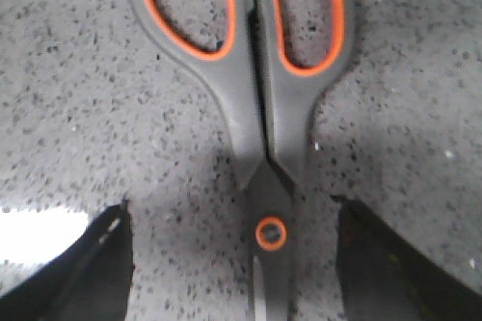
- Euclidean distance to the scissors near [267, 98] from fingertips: 2.5 inches.
